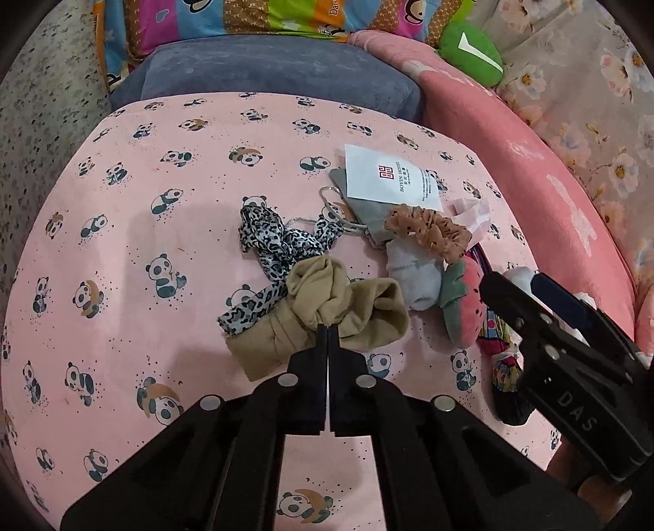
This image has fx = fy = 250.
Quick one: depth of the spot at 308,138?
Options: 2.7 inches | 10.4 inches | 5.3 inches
10.4 inches
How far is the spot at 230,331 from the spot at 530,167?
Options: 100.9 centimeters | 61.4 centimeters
61.4 centimeters
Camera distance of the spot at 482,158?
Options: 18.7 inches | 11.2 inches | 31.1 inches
18.7 inches
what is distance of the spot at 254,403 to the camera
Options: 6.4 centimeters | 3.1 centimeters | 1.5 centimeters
6.4 centimeters
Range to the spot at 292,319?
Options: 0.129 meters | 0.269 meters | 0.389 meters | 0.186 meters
0.129 meters
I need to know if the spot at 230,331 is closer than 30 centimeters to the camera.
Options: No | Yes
Yes
